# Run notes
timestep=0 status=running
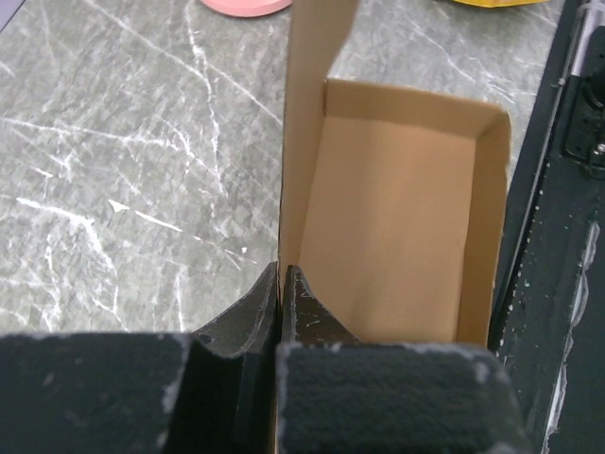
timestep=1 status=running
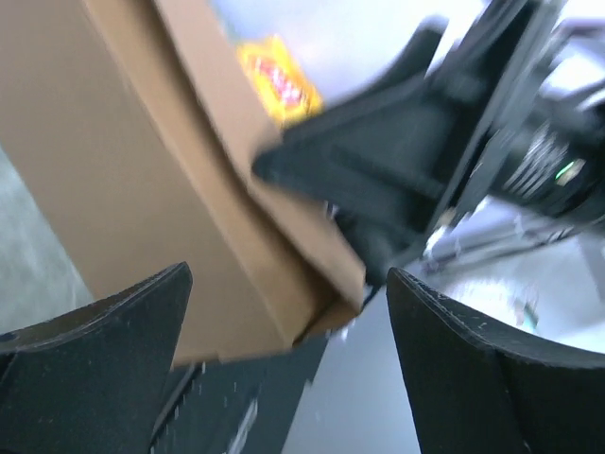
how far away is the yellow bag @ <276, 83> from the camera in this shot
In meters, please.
The camera is 0.482 meters from the yellow bag @ <276, 83>.

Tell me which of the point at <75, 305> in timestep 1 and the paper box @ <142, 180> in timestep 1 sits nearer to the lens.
Should be the paper box @ <142, 180> in timestep 1.

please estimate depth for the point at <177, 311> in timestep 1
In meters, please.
About 0.135 meters.

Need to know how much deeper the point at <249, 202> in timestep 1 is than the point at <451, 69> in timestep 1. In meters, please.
By about 0.030 meters.

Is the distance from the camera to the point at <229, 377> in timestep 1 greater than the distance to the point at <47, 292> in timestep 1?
yes

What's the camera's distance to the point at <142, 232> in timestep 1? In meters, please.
Depth: 0.183 meters.

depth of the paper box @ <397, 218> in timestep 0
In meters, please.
Depth: 0.402 meters.

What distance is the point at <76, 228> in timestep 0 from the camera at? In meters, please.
0.427 meters from the camera.

